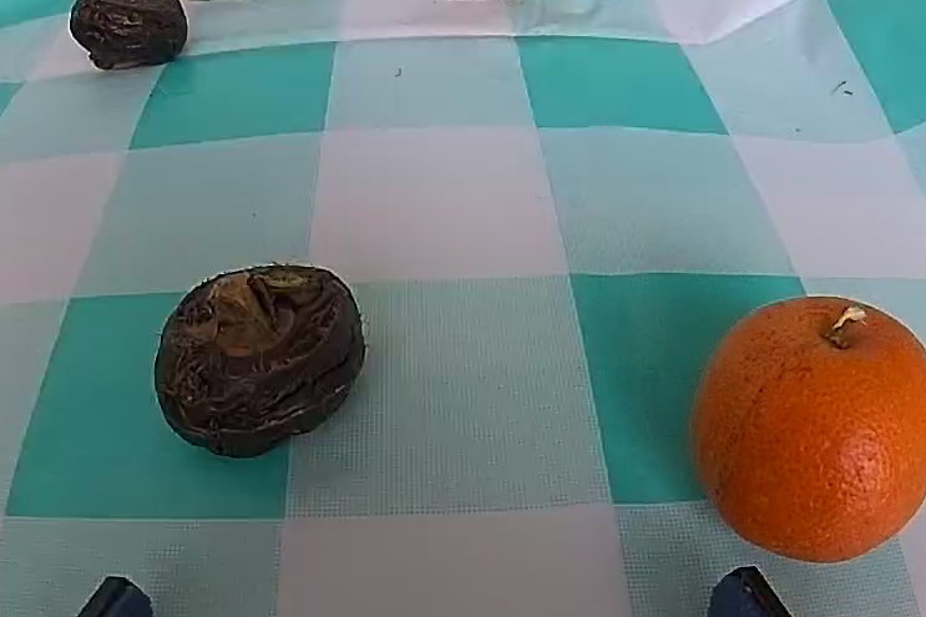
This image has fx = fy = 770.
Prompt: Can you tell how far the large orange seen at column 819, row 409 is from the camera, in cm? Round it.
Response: Its depth is about 10 cm.

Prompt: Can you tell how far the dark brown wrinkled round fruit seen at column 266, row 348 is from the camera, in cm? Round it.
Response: Its depth is about 13 cm.

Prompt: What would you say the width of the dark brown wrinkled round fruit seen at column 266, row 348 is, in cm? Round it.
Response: Best guess: 4 cm.

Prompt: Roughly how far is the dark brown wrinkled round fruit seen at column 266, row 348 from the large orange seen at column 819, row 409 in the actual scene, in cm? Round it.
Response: They're about 9 cm apart.

